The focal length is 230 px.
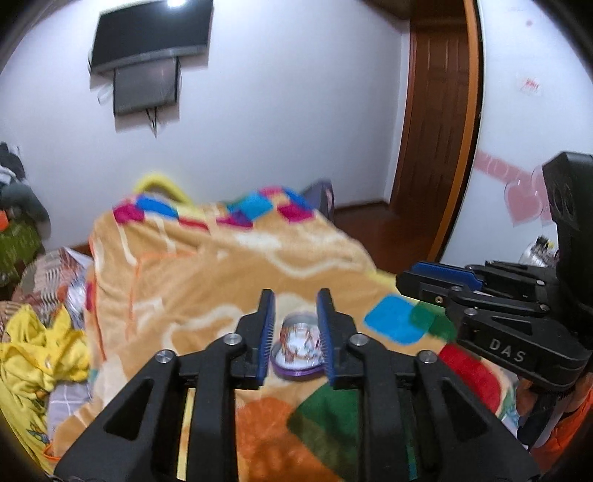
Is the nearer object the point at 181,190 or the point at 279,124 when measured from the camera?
the point at 181,190

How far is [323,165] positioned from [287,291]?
152.3cm

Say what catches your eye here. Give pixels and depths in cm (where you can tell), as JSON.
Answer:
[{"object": "purple heart-shaped tin", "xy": [296, 365], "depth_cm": 24.7}, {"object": "red beaded bracelet", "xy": [300, 342]}, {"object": "wooden door", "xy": [437, 104], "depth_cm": 138.3}]

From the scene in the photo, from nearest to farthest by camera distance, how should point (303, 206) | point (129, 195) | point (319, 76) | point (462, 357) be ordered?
point (462, 357) < point (303, 206) < point (129, 195) < point (319, 76)

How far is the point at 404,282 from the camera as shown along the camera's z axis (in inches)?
6.54

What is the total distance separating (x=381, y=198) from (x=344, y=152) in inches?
29.81

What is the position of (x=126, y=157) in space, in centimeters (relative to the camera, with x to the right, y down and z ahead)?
(-102.3, -49.1, 102.2)

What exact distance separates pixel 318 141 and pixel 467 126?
3.536ft

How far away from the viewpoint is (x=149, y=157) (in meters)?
1.10

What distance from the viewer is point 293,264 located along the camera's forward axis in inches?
17.48

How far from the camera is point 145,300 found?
38.8cm

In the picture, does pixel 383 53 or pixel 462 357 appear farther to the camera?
pixel 383 53

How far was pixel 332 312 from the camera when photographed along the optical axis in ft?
0.32

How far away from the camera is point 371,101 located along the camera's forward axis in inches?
63.46

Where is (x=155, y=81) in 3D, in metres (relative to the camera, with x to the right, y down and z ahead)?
(-0.772, -0.857, 0.832)

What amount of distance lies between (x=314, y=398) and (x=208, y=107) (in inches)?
57.01

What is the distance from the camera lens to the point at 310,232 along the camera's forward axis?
74.0cm

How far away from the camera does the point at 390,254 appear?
157.4 cm
